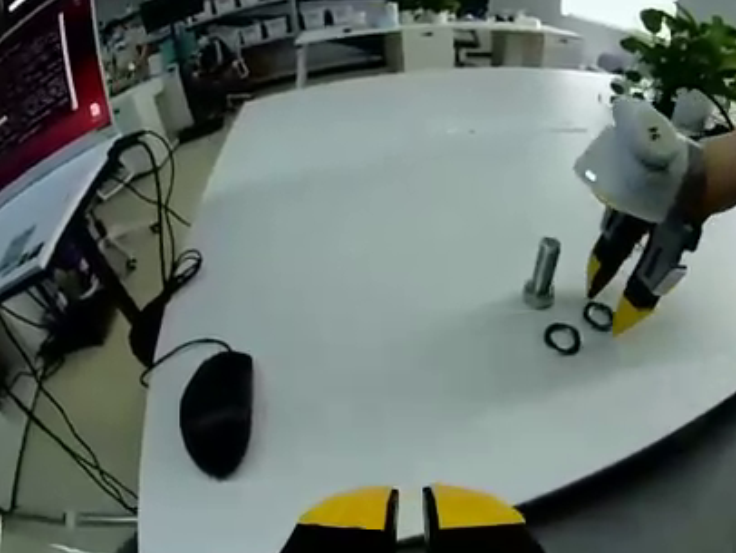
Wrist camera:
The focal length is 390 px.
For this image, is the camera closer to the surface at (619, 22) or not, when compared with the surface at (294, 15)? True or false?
true
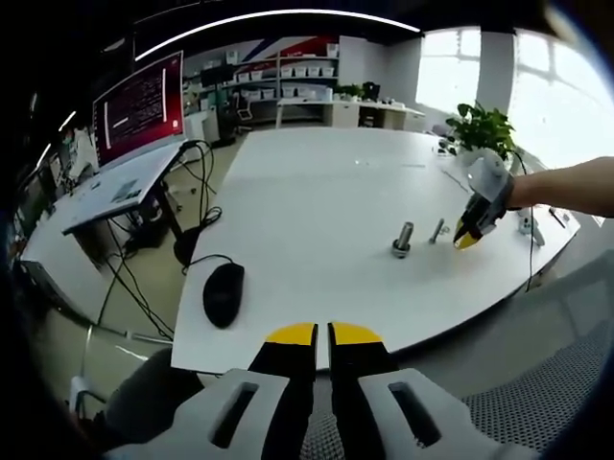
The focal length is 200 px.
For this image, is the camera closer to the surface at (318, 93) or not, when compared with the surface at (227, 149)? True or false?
true
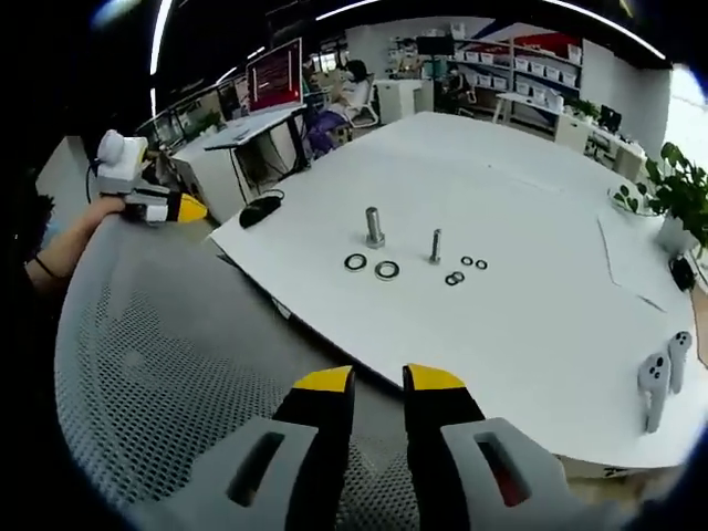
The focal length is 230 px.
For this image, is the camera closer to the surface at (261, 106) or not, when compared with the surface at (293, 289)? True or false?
false
